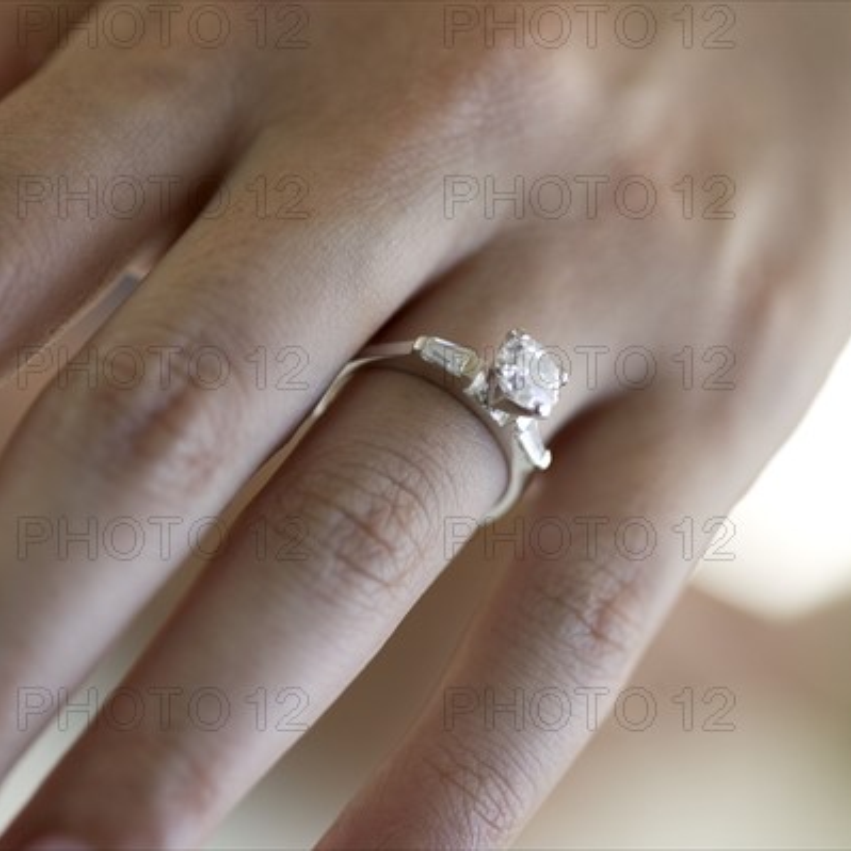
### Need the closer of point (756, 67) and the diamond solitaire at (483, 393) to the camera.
The diamond solitaire at (483, 393)

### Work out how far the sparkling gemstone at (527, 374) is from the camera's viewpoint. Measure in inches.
Around 6.9 inches

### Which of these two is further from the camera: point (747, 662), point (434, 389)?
Point (747, 662)

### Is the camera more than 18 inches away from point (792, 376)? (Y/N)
N

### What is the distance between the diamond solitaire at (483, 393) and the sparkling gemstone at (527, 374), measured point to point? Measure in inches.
Around 0.2 inches

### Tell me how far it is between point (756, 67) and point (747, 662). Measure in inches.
Around 2.3 inches

